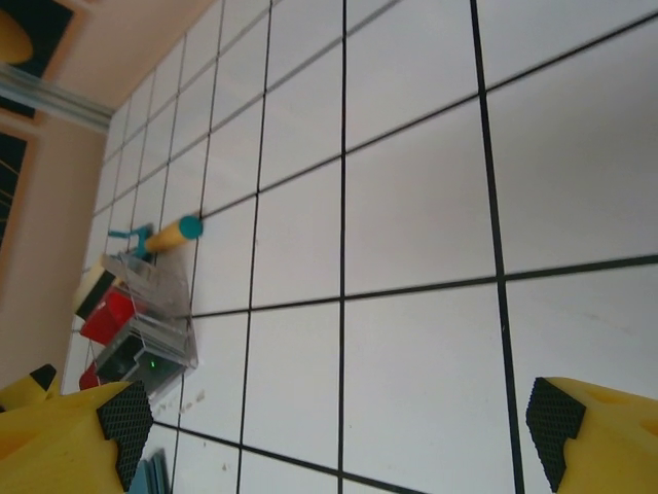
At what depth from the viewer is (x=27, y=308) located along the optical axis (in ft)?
2.228

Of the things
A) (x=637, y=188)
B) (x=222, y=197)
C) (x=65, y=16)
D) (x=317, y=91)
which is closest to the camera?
(x=637, y=188)

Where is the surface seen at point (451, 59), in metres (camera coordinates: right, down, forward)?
(0.071, -0.111, 0.232)

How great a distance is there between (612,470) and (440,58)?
22.9 cm

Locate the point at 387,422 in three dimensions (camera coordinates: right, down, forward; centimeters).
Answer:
(3.1, 9.1, 21.5)

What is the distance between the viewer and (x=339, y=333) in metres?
0.251

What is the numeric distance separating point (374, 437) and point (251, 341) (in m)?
0.132

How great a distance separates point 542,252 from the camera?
0.580 ft

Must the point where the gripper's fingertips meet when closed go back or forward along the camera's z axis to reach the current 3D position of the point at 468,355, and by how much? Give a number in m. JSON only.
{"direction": "forward", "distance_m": 0.098}

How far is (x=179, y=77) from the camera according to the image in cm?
54.7

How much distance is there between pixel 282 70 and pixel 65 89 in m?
0.614

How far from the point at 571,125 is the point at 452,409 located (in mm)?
140

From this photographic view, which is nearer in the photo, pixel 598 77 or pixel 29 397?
pixel 598 77

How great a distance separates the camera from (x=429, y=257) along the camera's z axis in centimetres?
21.7

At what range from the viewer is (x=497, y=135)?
20.3cm

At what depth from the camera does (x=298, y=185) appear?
1.020 ft

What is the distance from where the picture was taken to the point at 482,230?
199 millimetres

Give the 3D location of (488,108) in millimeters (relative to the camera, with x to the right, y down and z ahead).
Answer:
(83, -74, 210)

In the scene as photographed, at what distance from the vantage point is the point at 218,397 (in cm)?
33.0

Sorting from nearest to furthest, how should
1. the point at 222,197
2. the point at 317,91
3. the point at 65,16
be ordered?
the point at 317,91, the point at 222,197, the point at 65,16

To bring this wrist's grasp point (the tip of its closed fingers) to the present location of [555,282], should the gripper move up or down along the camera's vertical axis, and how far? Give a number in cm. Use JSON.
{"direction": "up", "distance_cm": 2.1}

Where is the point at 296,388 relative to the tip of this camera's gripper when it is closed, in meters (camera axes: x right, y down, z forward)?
(-0.023, 0.056, 0.175)

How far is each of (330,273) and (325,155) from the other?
0.088 meters

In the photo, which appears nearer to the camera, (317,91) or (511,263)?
(511,263)

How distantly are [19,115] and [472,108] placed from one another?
33.26 inches

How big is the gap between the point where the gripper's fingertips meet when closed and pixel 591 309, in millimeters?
123

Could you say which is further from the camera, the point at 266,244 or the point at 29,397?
the point at 29,397
